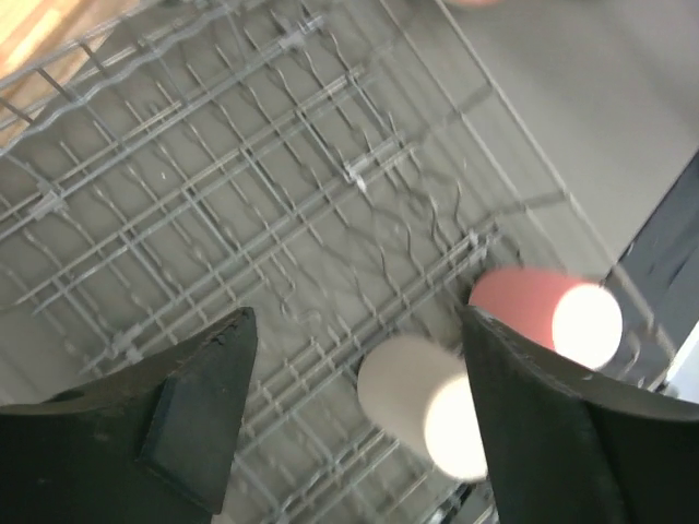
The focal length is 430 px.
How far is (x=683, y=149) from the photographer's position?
0.466 metres

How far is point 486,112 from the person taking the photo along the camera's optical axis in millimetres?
415

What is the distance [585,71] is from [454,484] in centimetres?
43.4

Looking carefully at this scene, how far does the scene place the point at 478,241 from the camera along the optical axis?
404mm

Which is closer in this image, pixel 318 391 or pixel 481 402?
pixel 481 402

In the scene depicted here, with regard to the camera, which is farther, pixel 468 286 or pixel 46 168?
pixel 468 286

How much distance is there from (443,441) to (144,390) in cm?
20.7

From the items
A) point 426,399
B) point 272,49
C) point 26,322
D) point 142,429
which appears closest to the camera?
point 142,429

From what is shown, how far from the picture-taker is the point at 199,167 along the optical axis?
0.354 metres

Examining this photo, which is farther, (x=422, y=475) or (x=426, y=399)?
(x=422, y=475)

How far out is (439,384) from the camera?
25.5 cm

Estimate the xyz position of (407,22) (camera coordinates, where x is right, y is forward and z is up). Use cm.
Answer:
(5.0, 39.9, 22.7)

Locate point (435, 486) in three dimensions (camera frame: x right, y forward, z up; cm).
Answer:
(7.3, 38.7, -20.4)

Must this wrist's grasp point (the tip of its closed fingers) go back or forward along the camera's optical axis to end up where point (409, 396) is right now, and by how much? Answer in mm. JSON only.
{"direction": "forward", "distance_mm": 123}

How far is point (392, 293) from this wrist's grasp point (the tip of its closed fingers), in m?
0.240

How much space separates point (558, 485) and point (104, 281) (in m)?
0.349

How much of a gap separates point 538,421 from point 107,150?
36.5cm

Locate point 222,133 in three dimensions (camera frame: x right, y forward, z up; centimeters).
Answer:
(-11.2, 35.9, 10.9)

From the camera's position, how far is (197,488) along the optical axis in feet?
0.317

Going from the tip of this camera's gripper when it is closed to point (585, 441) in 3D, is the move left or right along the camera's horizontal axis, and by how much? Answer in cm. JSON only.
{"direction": "right", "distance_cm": 3.5}

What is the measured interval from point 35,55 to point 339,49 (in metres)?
0.231

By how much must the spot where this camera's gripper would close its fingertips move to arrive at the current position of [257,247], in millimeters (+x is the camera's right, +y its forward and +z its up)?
(-84, 212, 32)

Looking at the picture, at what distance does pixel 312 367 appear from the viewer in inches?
14.45

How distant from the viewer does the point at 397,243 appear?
0.390 meters

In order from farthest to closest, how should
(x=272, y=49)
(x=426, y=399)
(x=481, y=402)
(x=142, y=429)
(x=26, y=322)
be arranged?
(x=272, y=49), (x=26, y=322), (x=426, y=399), (x=481, y=402), (x=142, y=429)

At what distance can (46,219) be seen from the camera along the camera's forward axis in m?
0.326

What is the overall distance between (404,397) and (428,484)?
0.528 ft
